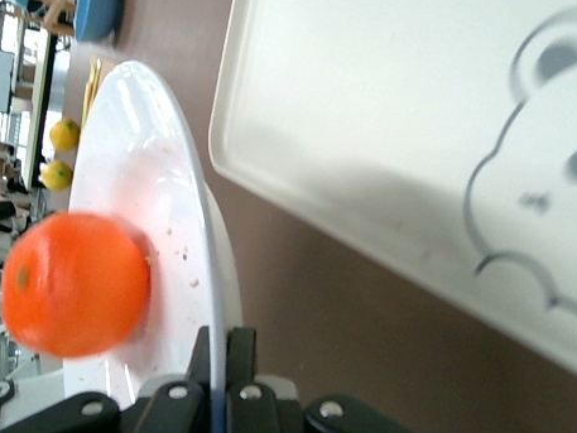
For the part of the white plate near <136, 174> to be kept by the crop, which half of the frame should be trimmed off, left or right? right
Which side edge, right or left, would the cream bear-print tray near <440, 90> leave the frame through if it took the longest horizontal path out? left
